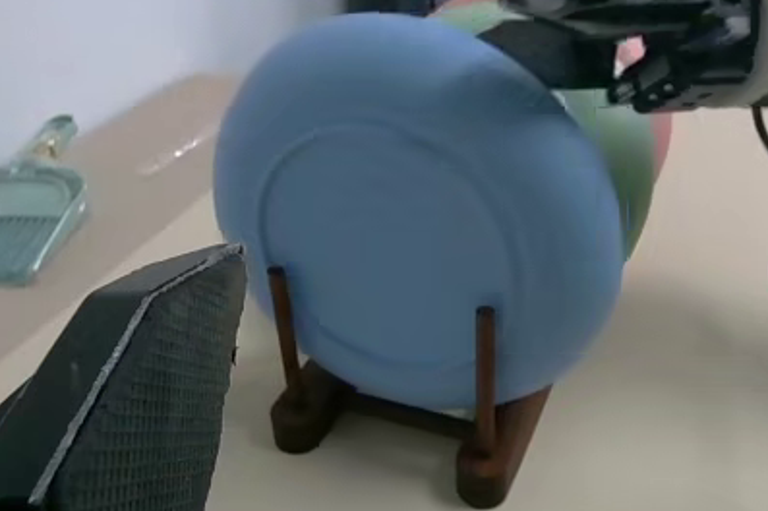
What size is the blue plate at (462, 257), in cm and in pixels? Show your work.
Physical size ~ 17.0 cm
Opposite edges: (264, 59), (570, 365)
Size in the image = sqrt((570 - 264)**2 + (365 - 59)**2) = 433 px
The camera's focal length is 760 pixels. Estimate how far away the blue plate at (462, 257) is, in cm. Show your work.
Depth = focal length * physical size / size in the image = 760 * 17.0 / 433 = 29.8 cm
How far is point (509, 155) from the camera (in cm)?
26.6
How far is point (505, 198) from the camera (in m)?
0.269
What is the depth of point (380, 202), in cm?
28.8
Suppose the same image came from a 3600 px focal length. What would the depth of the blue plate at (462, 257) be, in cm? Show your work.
Depth = focal length * physical size / size in the image = 3600 * 17.0 / 433 = 141.3 cm
